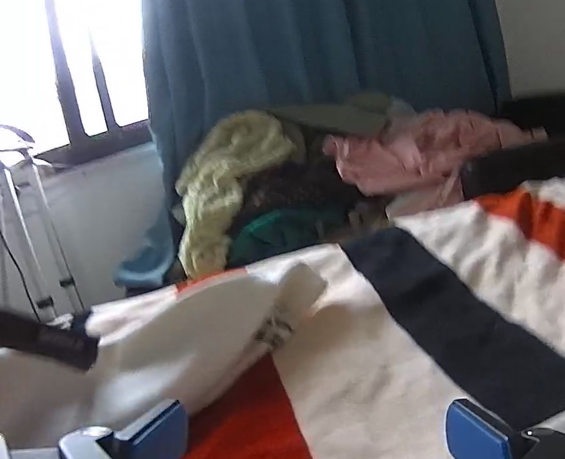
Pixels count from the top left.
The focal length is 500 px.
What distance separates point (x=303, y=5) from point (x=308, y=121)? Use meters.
0.492 m

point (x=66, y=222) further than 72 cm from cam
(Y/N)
Y

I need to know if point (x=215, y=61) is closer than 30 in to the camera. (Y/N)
N

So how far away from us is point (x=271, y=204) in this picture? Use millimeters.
1349 mm

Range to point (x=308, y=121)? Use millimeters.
1573 mm

